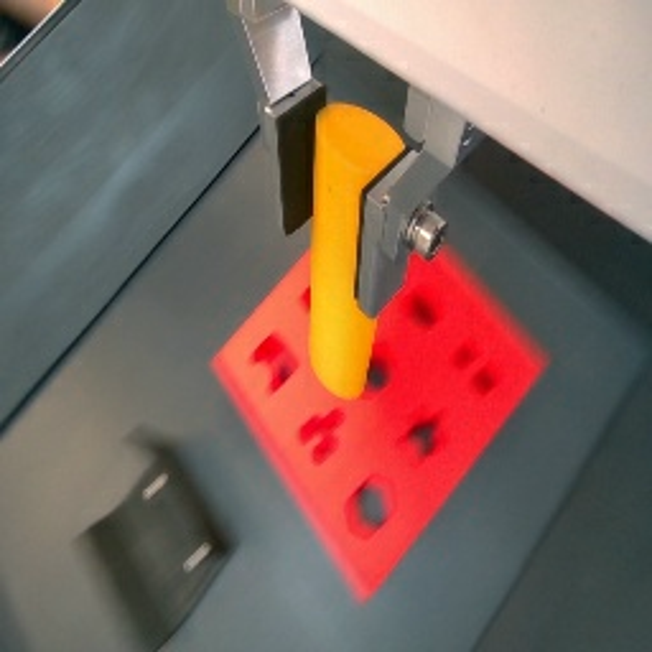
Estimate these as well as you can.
[request] Depth estimate for the surface at (289, 212), please.
[reply] 143mm
[request] Compare the surface at (587, 299) with the surface at (212, 80): which one is closer to the camera?
[reply] The surface at (587, 299)
[request] What's the depth to the surface at (136, 319)?
[reply] 500mm
[request] From the camera, how far is the surface at (156, 426)?
[reply] 461mm
[request] Along the viewing direction, how far away is the surface at (182, 520)?
[reply] 423mm
[request] Give the depth of the surface at (492, 569) relative to the camera.
[reply] 376mm
[request] How far from the surface at (289, 212) is the surface at (156, 426)?
[reply] 383mm
